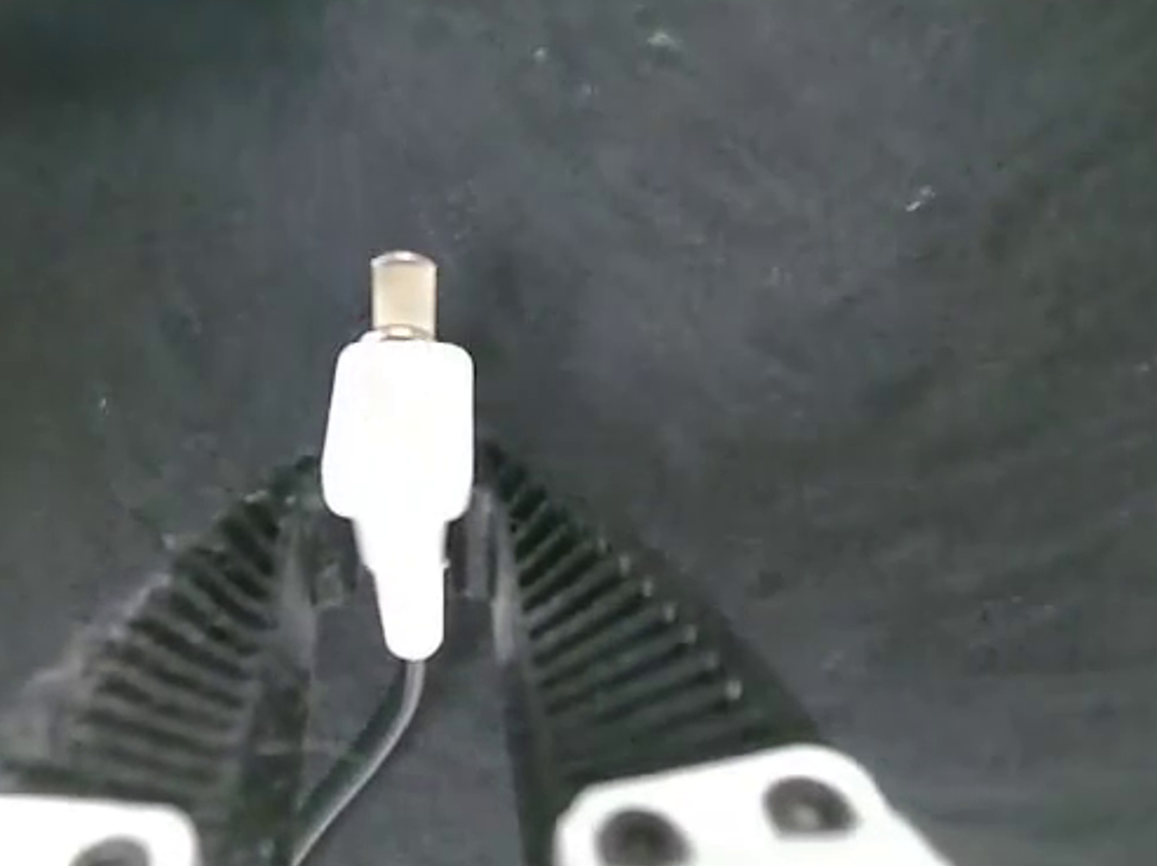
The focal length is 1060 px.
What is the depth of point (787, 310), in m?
0.129
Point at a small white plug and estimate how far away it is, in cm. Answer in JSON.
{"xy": [400, 414], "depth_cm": 11.5}
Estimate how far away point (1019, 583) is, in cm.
14.5
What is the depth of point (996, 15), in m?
0.115
